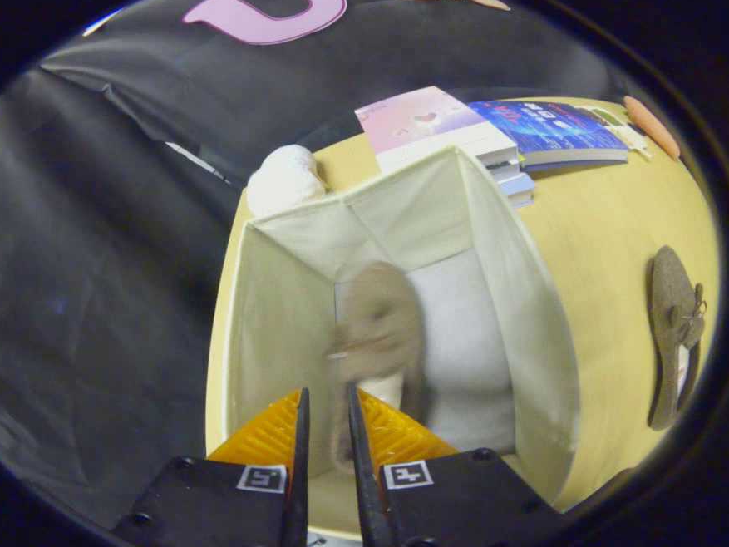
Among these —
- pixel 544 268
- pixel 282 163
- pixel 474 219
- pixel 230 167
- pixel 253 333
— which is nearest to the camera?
pixel 544 268

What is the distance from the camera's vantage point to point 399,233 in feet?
0.81

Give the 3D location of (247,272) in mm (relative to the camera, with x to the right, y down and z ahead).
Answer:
(-92, -2, 202)

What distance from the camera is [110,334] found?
33.9cm

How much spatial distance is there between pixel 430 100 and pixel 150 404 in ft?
2.72

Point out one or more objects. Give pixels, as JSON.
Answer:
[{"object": "open storage box", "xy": [538, 339]}]

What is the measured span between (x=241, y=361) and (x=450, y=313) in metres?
0.21

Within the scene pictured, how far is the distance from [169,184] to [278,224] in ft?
1.83

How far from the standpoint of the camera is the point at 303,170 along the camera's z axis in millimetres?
407

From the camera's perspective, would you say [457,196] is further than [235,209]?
No

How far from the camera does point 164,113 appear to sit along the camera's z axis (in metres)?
0.44

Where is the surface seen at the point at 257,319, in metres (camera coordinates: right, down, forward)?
(-0.084, 0.041, 0.200)

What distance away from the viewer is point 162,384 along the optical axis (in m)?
0.41

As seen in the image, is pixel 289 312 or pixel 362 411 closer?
pixel 362 411

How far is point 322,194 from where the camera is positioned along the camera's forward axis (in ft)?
1.42

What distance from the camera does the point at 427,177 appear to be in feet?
0.61

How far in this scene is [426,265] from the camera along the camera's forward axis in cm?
31.1

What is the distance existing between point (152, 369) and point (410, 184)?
59.8 cm
